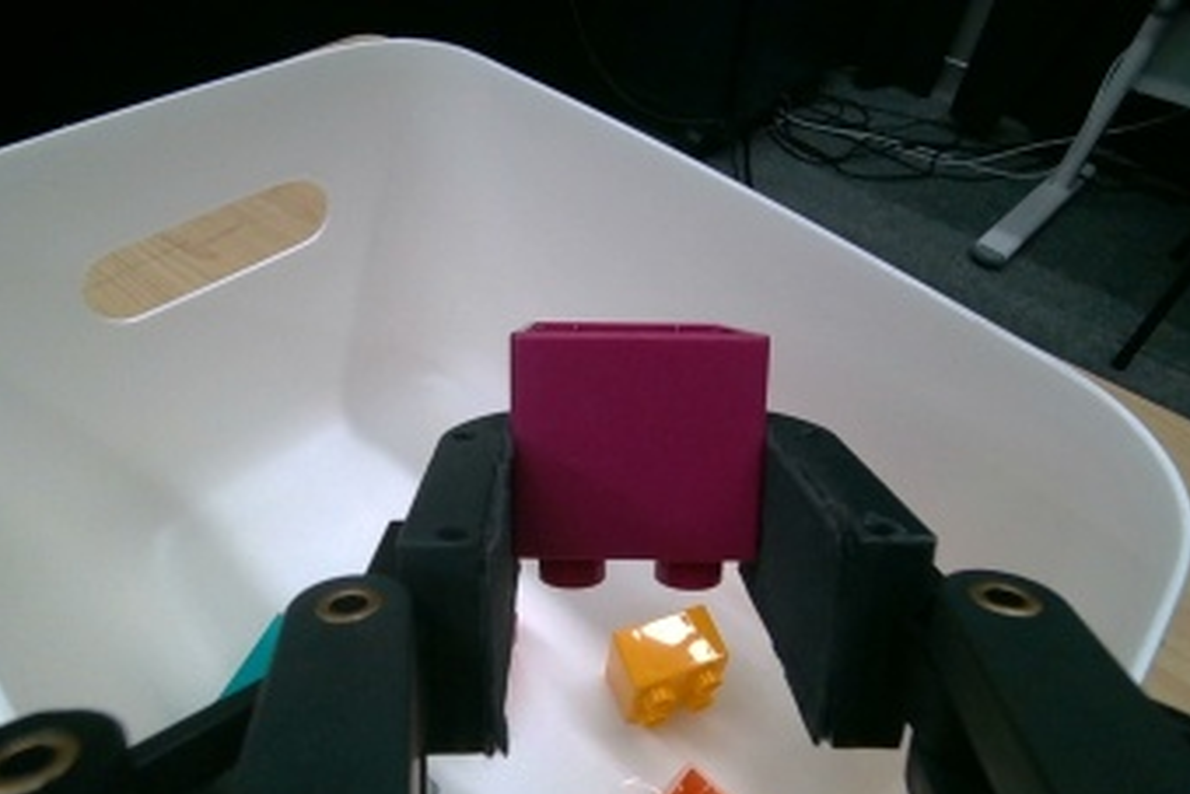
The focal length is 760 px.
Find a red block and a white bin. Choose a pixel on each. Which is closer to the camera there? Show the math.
Red block: at (635, 393), depth ≈ 9.3 cm
White bin: at (145, 470), depth ≈ 27.0 cm
Compare the depths: 9.3 < 27.0
Closer: red block
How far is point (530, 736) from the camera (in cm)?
24.4
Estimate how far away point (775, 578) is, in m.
0.090
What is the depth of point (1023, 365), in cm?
16.0
